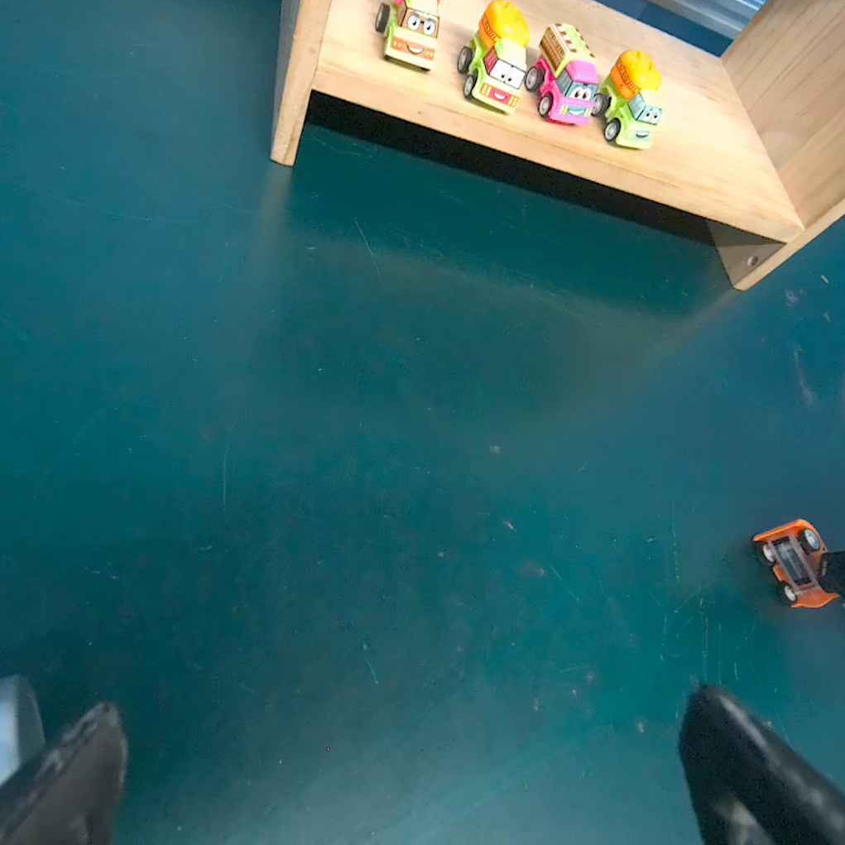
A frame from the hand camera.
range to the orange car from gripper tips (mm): 317
